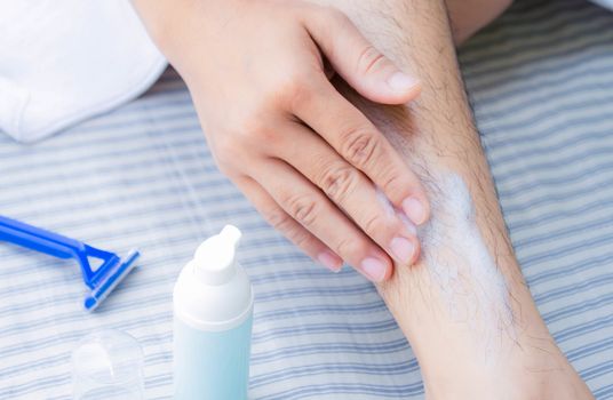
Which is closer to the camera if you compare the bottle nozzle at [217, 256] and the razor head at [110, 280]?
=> Should be the bottle nozzle.
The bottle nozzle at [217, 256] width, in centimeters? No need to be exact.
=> Probably around 2 cm.
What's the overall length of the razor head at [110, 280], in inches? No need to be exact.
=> I'd say 2 in.
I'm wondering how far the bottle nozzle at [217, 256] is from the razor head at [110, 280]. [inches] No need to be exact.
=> About 5 in.
